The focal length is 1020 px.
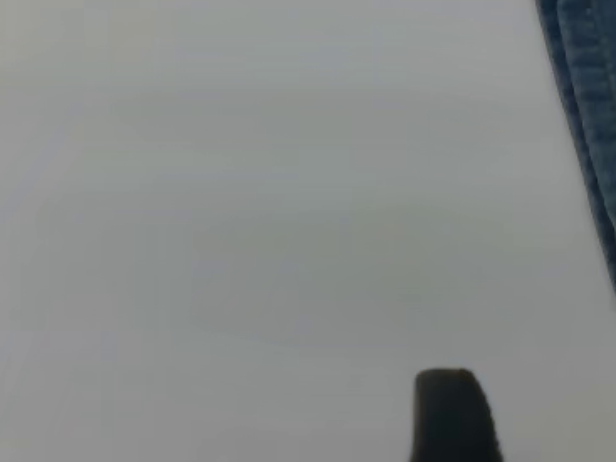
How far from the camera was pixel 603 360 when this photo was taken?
38.7cm

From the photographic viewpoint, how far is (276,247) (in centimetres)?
40.8

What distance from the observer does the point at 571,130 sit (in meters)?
0.42

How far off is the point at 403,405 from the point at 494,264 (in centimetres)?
6.6

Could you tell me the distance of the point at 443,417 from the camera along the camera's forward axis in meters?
0.11

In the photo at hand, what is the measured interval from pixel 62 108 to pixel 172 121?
4.6 centimetres

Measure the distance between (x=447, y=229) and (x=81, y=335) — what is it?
14.9 cm

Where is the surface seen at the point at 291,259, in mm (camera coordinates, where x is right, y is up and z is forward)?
(-7, -11, 406)

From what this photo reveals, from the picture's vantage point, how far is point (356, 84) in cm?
43.2

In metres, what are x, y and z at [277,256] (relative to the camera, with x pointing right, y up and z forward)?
(-0.012, -0.010, 0.407)

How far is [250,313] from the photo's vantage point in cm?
39.9

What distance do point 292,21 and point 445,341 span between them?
15.4 cm

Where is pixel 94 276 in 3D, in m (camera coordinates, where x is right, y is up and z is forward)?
(-0.084, -0.018, 0.407)

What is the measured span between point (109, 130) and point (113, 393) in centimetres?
11.0

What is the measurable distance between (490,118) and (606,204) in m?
0.06

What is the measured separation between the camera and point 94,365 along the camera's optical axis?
395 millimetres

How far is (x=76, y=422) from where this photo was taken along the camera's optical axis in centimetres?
38.8

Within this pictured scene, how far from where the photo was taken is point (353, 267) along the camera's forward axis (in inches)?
15.90
